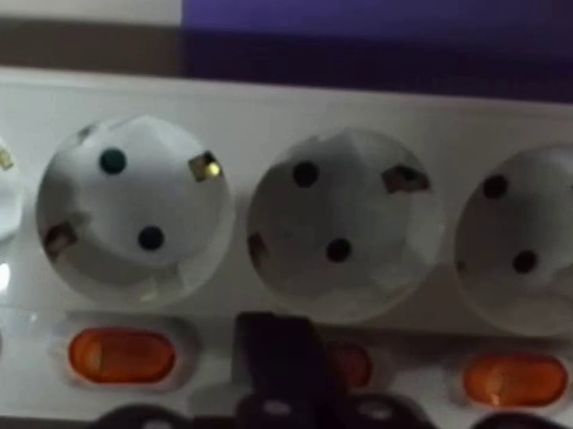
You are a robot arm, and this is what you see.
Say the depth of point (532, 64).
221 mm.

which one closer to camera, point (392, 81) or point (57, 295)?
Point (57, 295).

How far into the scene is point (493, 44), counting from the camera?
219 mm.

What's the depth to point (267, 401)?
129 mm.

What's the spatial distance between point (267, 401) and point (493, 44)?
122 mm.

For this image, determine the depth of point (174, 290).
177 mm.

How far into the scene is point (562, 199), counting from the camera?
203 mm.

